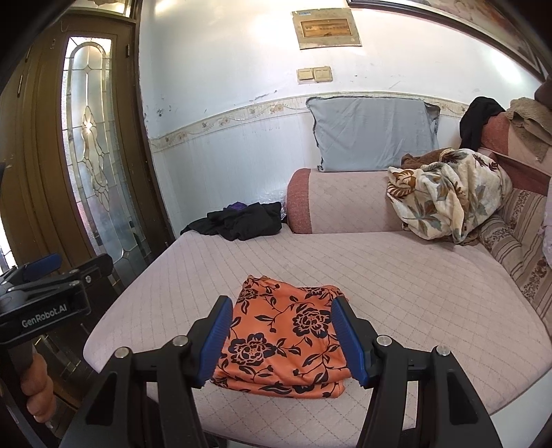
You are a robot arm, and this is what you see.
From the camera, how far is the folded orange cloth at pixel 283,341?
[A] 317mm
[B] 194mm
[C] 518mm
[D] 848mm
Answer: A
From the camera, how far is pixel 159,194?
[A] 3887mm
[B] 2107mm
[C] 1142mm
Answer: C
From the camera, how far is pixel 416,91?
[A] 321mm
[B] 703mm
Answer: B
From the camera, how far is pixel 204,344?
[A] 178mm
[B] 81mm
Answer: B
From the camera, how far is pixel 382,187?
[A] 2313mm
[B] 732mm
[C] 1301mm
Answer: B
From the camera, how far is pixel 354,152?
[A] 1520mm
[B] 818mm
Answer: B
